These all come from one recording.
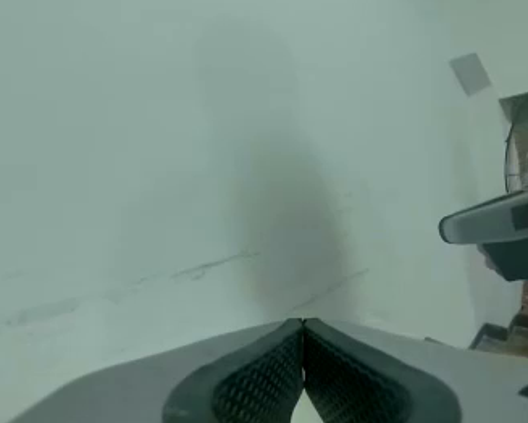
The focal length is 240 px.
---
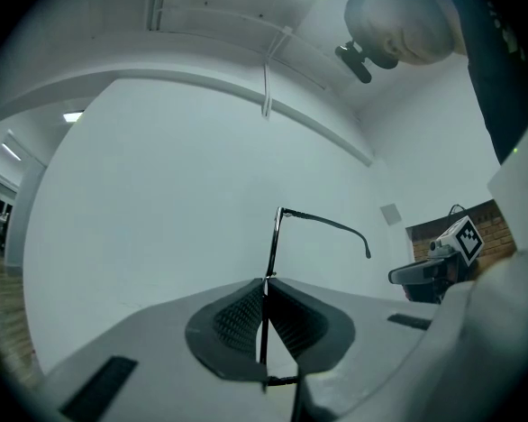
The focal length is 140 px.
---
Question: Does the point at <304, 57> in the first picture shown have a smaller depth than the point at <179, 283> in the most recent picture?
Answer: no

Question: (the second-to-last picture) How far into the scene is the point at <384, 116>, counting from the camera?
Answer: 0.643 m

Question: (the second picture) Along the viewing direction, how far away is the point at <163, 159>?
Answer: 0.423 m

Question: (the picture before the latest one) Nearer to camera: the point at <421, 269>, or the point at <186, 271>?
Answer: the point at <186, 271>

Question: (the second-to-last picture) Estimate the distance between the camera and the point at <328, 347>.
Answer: 0.085 m

